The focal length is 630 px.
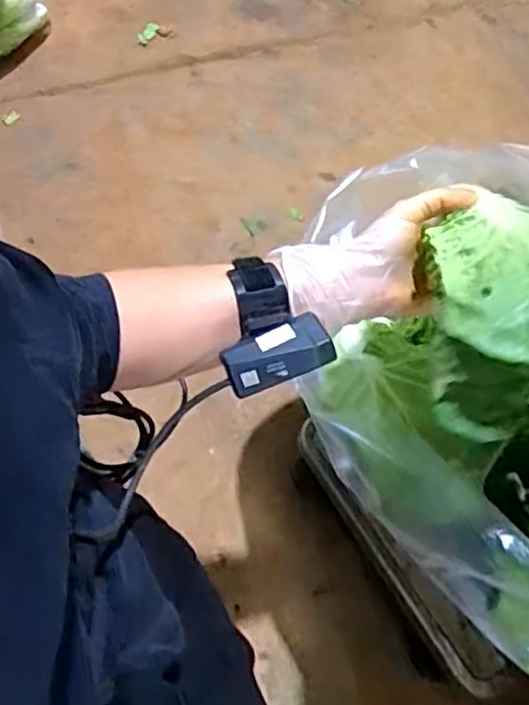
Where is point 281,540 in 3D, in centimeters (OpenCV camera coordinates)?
(1.3, 21.4, 83.4)

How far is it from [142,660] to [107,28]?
1069 mm

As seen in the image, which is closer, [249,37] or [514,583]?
[514,583]

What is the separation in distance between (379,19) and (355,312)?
994mm

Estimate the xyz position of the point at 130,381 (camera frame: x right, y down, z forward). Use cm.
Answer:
(-9.2, 1.7, 43.6)

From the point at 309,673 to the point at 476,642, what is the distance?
18.5cm

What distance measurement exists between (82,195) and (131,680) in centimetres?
77.5

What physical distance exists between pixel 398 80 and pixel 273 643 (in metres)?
0.932

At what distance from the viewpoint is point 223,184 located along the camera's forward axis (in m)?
1.009

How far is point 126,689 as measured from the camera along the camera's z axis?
14.74 inches

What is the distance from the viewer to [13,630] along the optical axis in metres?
0.199

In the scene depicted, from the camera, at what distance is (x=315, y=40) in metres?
1.178

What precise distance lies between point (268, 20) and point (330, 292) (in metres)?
0.946

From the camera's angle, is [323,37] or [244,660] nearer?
[244,660]

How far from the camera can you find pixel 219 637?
0.460m

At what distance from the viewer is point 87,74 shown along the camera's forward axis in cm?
104.4

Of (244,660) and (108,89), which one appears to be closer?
(244,660)

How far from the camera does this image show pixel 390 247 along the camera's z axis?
0.473 m

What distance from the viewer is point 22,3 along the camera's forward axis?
0.965m

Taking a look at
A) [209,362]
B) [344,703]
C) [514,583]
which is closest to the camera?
[209,362]

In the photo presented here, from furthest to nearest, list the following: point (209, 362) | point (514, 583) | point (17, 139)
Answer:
1. point (17, 139)
2. point (514, 583)
3. point (209, 362)

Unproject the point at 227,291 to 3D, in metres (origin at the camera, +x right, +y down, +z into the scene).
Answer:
(-0.028, -0.046, 0.451)

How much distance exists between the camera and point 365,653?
821 mm
